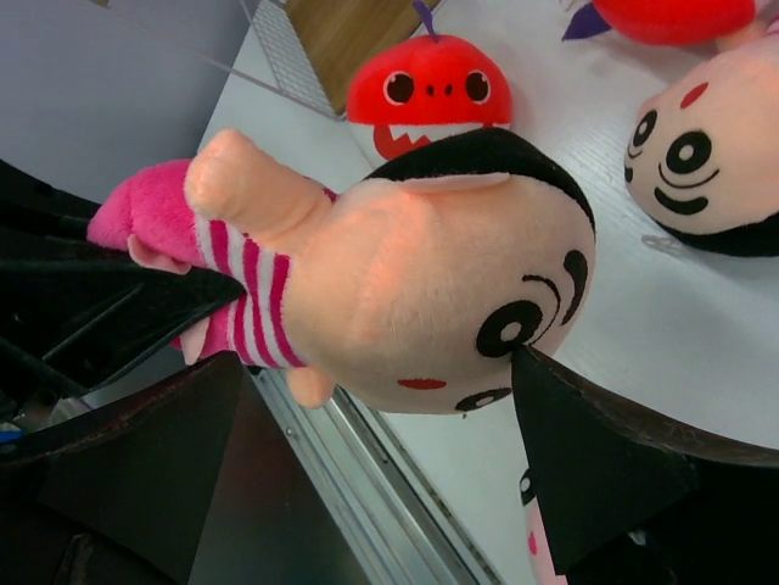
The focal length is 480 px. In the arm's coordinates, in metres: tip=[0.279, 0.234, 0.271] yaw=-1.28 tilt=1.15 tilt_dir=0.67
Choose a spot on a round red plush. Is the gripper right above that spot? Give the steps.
Round red plush: at (645, 21)
Where the gripper would land: (375, 358)
Offset right in the image: about 0.054 m
Offset up in the image: about 0.186 m
Image right, in the arm's axes = (cos(yaw), sin(yaw)) = (cos(-1.28), sin(-1.28)) = (0.287, -0.958)
Image up, in the arm's axes = (-sin(yaw), cos(yaw)) = (0.958, 0.287)
Move = offset right * image right + offset up * image up = 0.054 * (0.287, -0.958) + 0.186 * (0.958, 0.287) = (0.194, 0.002) m
New position = tip + move = (0.279, 0.234) + (0.194, 0.002) = (0.473, 0.236) m
Distance to move = sqrt(0.194^2 + 0.002^2) = 0.194 m
Lined up (within 0.02 m)? 0.194 >= 0.02, so no
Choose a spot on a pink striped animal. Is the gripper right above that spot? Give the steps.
Pink striped animal: at (147, 219)
Where the gripper would land: (375, 358)
Offset right in the image: about -0.059 m
Offset up in the image: about 0.046 m
Image right, in the arm's axes = (cos(yaw), sin(yaw)) = (cos(-1.28), sin(-1.28)) = (0.287, -0.958)
Image up, in the arm's axes = (-sin(yaw), cos(yaw)) = (0.958, 0.287)
Move = offset right * image right + offset up * image up = -0.059 * (0.287, -0.958) + 0.046 * (0.958, 0.287) = (0.027, 0.070) m
New position = tip + move = (0.279, 0.234) + (0.027, 0.070) = (0.306, 0.304) m
Distance to move = sqrt(0.027^2 + 0.070^2) = 0.075 m
Lined up (within 0.02 m)? 0.075 >= 0.02, so no
